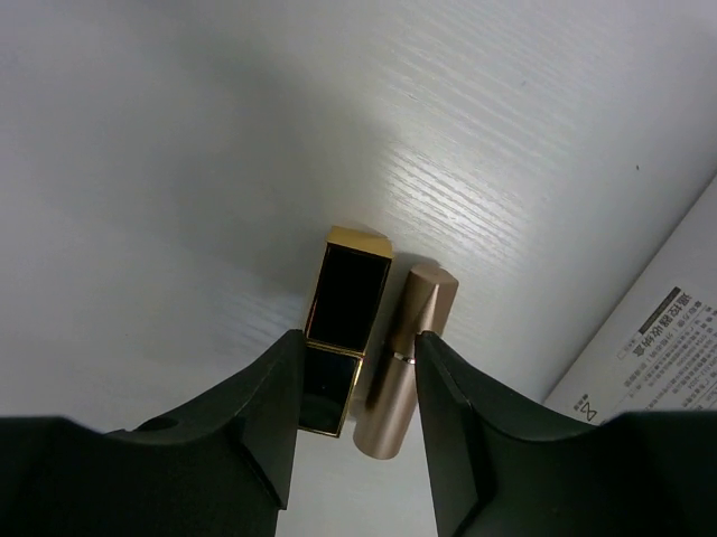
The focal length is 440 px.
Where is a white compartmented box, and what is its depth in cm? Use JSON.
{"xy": [651, 358], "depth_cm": 16.0}
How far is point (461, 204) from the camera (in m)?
0.161
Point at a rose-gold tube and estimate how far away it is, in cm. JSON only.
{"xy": [431, 288], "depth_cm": 15.3}
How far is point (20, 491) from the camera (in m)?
0.031
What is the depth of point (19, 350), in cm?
16.2
